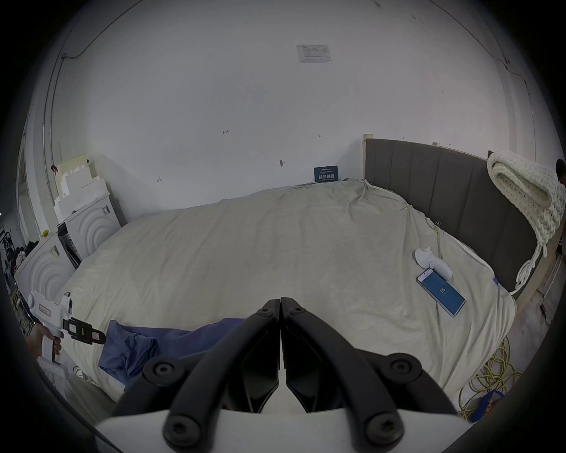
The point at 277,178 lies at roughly 1.16 meters from the camera.
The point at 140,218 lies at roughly 1.10 meters from the camera.
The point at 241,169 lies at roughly 1.11 meters from the camera.
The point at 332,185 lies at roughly 1.01 meters from the camera.
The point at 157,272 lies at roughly 0.49 meters from the camera.
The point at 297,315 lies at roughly 0.08 meters from the camera.
